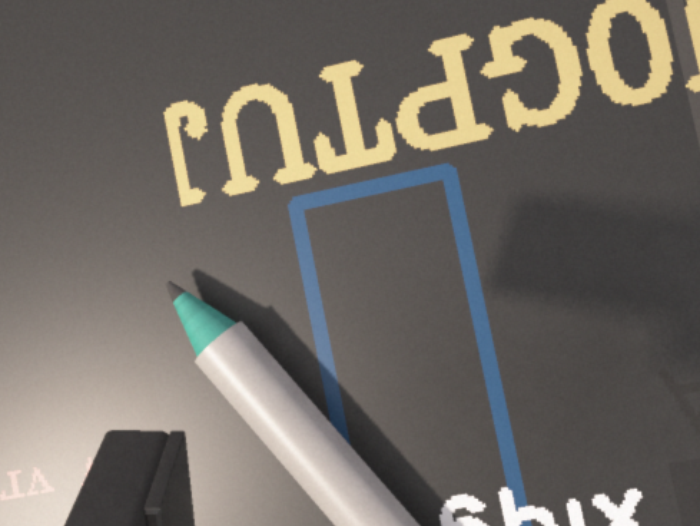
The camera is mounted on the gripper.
1. Tell me the distance between the camera and the marker located at (328, 469). [inches]
Roughly 7.2 inches
2. Report the depth value at the spot at pixel (609, 293). [inches]
Roughly 7.4 inches
3. How far back from the lens is the spot at pixel (580, 293), in inches?
Roughly 7.4 inches
4. i need the depth for the spot at pixel (49, 179)
[inches]
Roughly 8.2 inches
5. What is the distance between the spot at pixel (580, 293) and the marker located at (328, 469), measured point to point, in inches?
Roughly 2.7 inches
6. How far off is the spot at pixel (501, 483) from the spot at pixel (56, 442), in inches?
Roughly 4.2 inches
7. Please report the distance between the lens and the spot at pixel (501, 483). [inches]
Roughly 7.5 inches
8. From this vantage point, how far off is the spot at pixel (465, 37), in inches?
Roughly 7.6 inches
